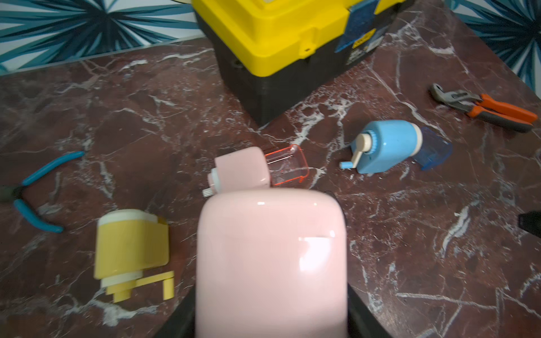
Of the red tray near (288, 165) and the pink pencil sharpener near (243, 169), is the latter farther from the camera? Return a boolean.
False
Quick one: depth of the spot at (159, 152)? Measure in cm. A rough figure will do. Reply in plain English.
The distance from the camera to the spot at (159, 152) is 33 cm.
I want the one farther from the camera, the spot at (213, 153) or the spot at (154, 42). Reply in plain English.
Of the pair the spot at (213, 153) and the spot at (154, 42), the one farther out is the spot at (154, 42).
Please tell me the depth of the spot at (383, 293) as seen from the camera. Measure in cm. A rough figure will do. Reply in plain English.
Relative to the camera, the spot at (383, 293) sits at a depth of 27 cm.
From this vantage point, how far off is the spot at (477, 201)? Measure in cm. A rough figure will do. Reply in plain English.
The range from the camera to the spot at (477, 201) is 33 cm.
